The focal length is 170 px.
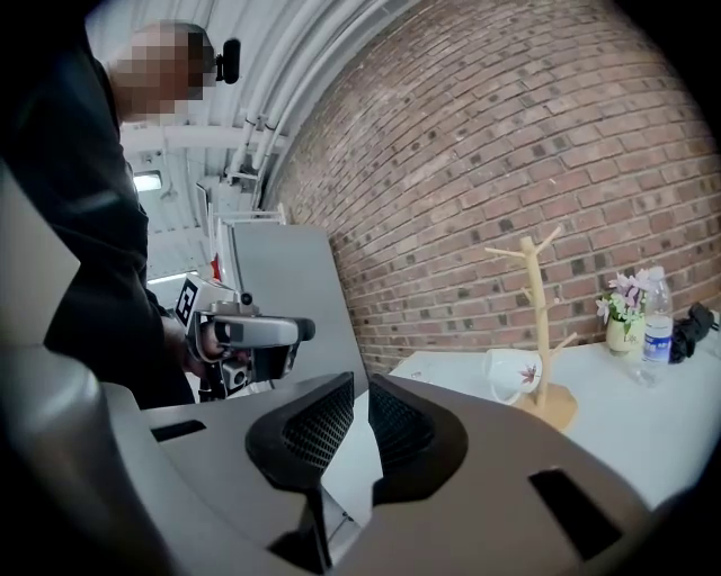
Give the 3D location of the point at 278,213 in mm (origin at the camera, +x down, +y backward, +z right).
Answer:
(-673, -1373, -716)

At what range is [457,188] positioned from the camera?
1.612ft

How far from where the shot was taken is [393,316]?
0.81 meters

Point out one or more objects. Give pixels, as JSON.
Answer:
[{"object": "mug tree", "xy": [540, 321]}, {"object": "cup", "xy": [513, 375]}]

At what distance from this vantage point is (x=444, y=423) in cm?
5.1

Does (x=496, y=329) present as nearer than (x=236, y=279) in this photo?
Yes

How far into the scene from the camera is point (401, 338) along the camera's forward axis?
0.80 m

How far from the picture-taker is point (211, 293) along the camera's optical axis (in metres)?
0.17

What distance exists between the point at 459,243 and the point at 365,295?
537 millimetres

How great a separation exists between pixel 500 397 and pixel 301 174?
1703 millimetres

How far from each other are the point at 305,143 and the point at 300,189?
0.39 meters

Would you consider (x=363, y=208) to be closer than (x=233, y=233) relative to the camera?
No

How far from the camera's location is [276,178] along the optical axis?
1.60 meters

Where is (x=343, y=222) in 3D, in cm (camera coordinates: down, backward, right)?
(-38.3, -94.8, -9.2)

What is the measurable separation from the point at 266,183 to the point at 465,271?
8.034 ft

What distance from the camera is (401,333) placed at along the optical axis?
79.4cm

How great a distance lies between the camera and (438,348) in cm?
66.0

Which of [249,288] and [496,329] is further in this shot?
[249,288]
